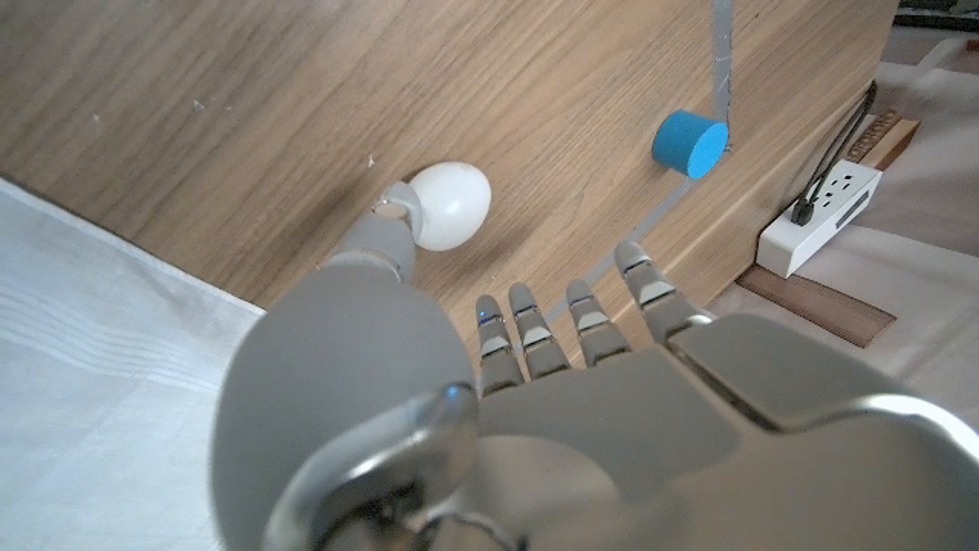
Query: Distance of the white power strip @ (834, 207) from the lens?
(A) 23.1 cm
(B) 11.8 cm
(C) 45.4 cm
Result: C
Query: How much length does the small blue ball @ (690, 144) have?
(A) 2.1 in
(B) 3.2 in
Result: A
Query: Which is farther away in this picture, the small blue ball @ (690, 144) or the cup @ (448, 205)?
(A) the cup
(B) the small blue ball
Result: B
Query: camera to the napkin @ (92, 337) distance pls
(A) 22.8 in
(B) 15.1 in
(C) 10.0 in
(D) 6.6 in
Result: D
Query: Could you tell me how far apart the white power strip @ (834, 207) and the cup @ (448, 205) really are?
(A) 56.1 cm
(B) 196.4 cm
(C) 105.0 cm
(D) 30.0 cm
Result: A
